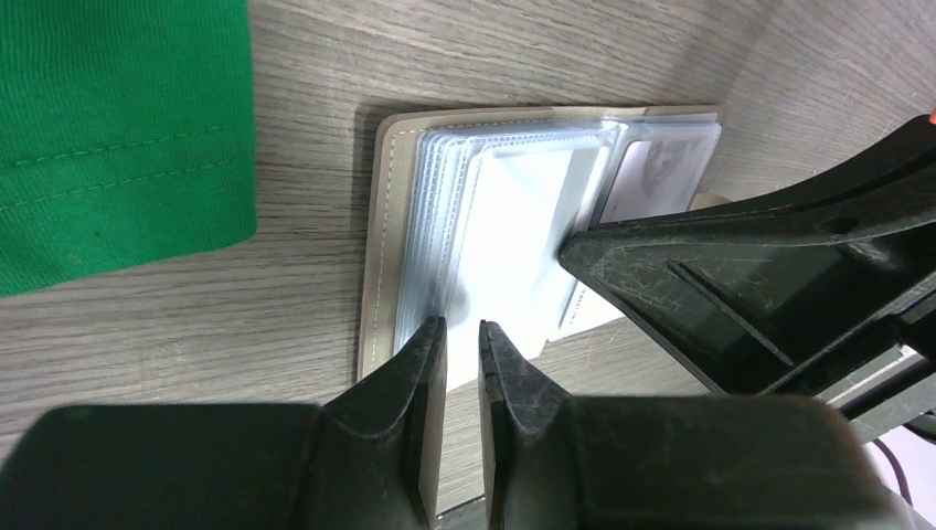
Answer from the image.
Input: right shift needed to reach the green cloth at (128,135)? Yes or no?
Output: no
